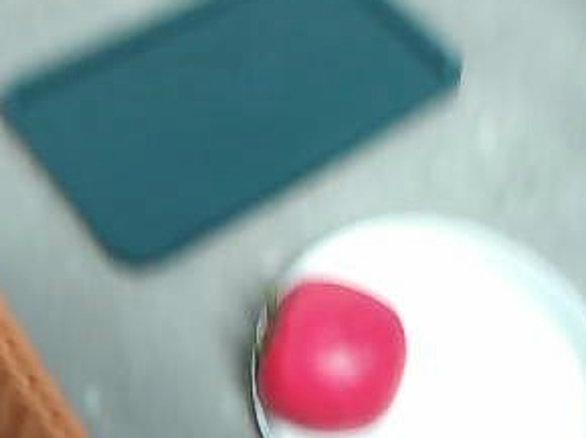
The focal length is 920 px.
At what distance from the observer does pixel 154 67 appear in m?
0.602

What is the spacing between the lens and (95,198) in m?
0.535

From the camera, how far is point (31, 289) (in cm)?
49.9

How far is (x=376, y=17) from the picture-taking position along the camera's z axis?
64.3 cm

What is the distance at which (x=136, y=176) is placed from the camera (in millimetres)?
547

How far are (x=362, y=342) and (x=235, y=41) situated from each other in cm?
27.4

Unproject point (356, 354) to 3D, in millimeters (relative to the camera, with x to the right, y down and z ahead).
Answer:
(29, 63, 420)

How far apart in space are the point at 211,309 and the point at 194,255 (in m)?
0.037

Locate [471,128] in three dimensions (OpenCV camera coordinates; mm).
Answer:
(114, -58, 596)

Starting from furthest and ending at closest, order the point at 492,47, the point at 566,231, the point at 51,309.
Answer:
1. the point at 492,47
2. the point at 566,231
3. the point at 51,309

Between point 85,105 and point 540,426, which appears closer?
point 540,426

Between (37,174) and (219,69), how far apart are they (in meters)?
0.139

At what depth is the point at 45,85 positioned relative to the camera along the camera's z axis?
585 millimetres

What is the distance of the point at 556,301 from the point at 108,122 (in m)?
0.287

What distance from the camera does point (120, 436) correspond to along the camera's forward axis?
0.454 m

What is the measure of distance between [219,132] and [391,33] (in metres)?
0.146

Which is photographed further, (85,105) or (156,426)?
(85,105)

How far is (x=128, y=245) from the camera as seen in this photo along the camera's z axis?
51.7 centimetres

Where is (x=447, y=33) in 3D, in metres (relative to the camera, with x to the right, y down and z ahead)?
(0.105, -0.127, 0.644)

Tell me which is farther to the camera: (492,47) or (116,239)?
(492,47)

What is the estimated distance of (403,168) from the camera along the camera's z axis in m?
0.572

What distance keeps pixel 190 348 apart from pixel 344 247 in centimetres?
10.4

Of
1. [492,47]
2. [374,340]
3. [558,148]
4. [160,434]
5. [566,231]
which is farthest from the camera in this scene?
[492,47]
